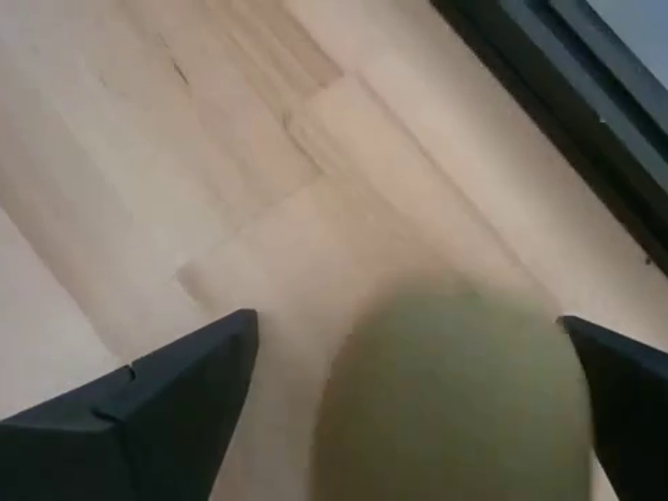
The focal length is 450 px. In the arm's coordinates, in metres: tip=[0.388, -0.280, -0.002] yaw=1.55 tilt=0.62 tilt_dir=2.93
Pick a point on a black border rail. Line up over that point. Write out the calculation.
Black border rail: at (653, 209)
Going straight down, the gripper lands at: (407, 332)
Gap right in the image ≈ 0.066 m
Gap up in the image ≈ 0.032 m
Image right, in the arm's axes = (cos(yaw), sin(yaw)) = (cos(1.55), sin(1.55)) = (0.021, 1.000)
Image up, in the arm's axes = (-sin(yaw), cos(yaw)) = (-1.000, 0.021)
Move = gap right * image right + gap up * image up = 0.066 * (0.021, 1.000) + 0.032 * (-1.000, 0.021) = (-0.031, 0.067) m
Goal = tip + move = (0.388, -0.280) + (-0.031, 0.067) = (0.357, -0.213) m
Distance to move = sqrt((-0.031)^2 + 0.067^2) = 0.074 m
Already lined up (within 0.02 m)? 0.074 >= 0.02, so no
